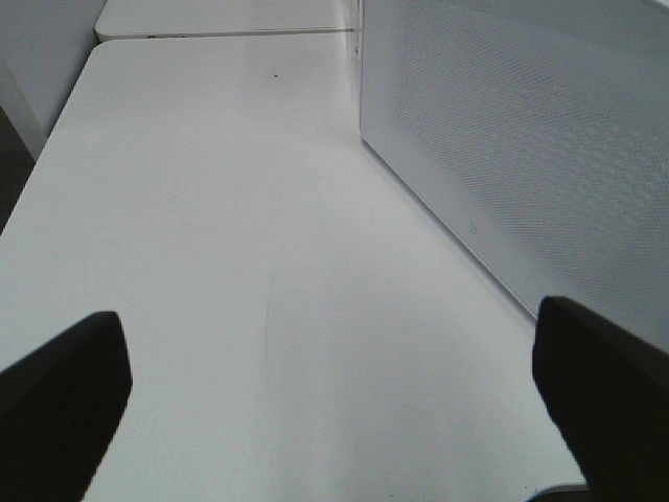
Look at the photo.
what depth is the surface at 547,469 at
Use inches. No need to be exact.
Roughly 13 in from the viewpoint.
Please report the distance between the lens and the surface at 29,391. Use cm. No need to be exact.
It's about 9 cm away.
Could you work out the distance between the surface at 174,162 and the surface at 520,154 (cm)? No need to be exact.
Around 35 cm, point to point.
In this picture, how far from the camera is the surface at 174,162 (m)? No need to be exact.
Close to 0.54 m.
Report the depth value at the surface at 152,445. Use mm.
Approximately 349 mm.
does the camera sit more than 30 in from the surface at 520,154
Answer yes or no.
No.
